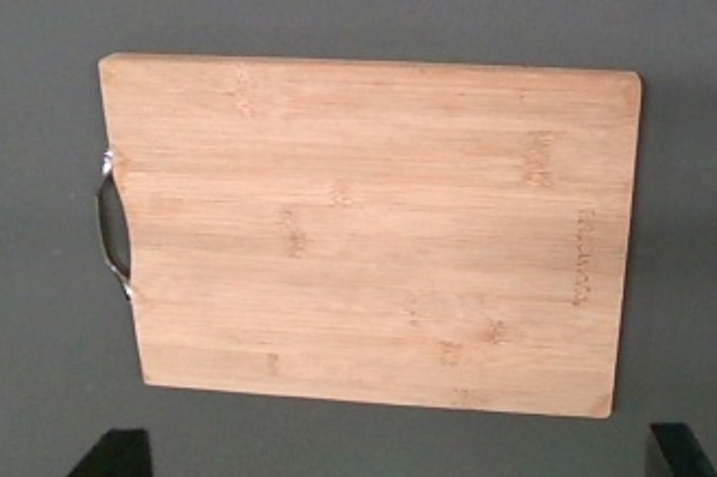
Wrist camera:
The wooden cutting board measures 32.4 cm across.
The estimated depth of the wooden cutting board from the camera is 54.0 cm.
